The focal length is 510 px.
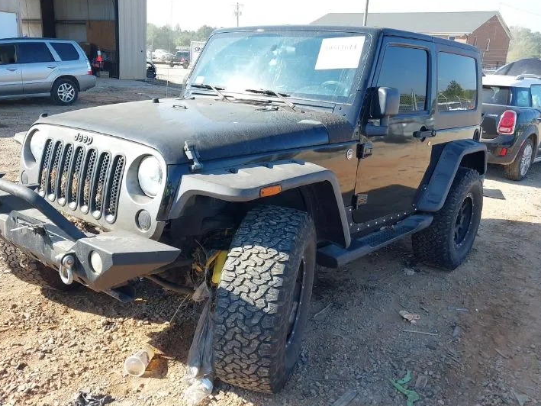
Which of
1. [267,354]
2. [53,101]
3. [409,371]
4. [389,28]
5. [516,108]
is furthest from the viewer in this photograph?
[53,101]

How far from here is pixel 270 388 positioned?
2668mm

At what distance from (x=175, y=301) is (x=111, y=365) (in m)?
0.82

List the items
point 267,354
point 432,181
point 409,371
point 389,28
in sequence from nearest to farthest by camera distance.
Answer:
point 267,354, point 409,371, point 389,28, point 432,181

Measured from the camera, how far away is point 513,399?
2993mm

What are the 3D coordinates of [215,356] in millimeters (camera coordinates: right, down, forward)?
(-285, 793, 2622)

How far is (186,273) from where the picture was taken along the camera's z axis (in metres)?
3.15

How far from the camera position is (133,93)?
56.3 ft

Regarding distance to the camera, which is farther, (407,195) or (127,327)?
(407,195)

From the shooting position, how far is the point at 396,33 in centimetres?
376

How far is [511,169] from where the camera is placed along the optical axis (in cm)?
881

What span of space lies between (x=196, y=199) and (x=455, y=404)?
187cm

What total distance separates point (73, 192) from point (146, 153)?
24.9 inches

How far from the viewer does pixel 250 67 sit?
386 cm

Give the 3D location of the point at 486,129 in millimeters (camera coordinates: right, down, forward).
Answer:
(3651, -1245, 8661)

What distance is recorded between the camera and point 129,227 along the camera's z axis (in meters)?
2.63

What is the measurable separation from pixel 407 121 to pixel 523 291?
6.26ft

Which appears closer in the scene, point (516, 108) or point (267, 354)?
point (267, 354)

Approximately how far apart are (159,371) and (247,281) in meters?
0.92

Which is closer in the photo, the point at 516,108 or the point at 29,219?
the point at 29,219

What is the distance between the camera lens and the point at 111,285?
2371 mm

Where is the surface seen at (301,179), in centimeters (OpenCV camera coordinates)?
(16, -12, 265)

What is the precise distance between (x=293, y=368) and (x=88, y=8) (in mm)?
24712
